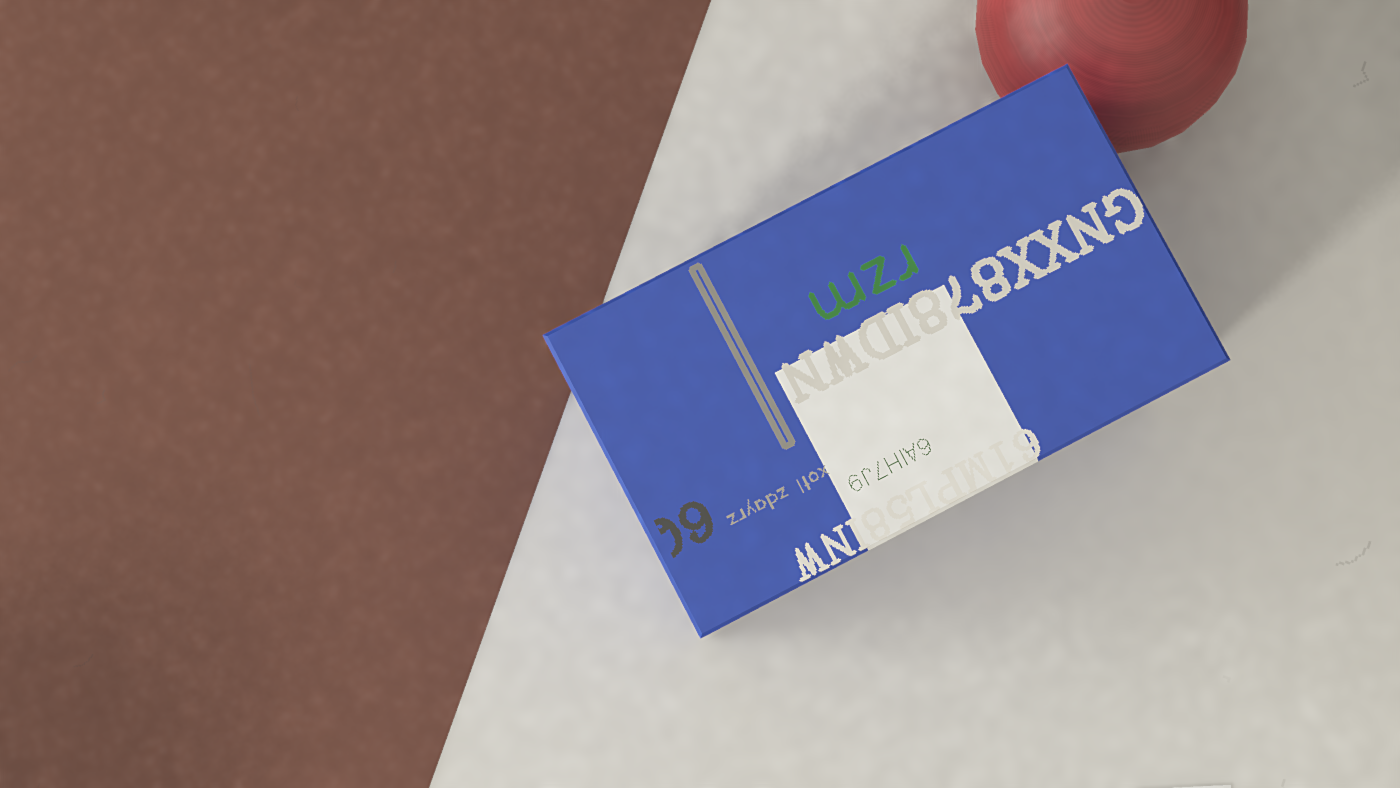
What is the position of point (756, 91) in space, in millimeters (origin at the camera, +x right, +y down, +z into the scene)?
(14, -74, 566)

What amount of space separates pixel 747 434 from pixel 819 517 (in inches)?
0.88

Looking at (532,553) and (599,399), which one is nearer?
(599,399)

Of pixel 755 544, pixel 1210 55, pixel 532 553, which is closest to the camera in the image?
pixel 755 544

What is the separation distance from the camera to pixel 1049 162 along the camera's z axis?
476 mm

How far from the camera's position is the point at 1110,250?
0.474m

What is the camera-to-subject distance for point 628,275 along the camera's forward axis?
22.11 inches

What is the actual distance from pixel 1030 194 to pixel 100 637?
0.247 metres

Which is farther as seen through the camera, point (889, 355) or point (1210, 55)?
point (1210, 55)

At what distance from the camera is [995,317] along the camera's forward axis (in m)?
0.473

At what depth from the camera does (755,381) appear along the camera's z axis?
47.2cm

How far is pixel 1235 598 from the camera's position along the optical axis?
55.3 cm

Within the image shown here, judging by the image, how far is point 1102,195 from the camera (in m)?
0.475

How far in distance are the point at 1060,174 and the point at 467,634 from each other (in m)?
0.183

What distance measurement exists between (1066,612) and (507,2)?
0.202 m

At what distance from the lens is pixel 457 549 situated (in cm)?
55.4

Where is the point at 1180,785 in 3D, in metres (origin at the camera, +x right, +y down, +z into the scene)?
(0.114, 0.093, 0.548)

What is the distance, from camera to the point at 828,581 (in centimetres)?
55.4

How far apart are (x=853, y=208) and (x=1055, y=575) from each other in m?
0.125

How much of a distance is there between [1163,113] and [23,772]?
309 mm

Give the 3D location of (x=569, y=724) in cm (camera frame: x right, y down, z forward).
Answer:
(-3.1, 7.9, 55.0)

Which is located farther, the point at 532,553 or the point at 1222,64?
the point at 532,553

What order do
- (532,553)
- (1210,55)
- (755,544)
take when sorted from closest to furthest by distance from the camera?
(755,544) < (1210,55) < (532,553)
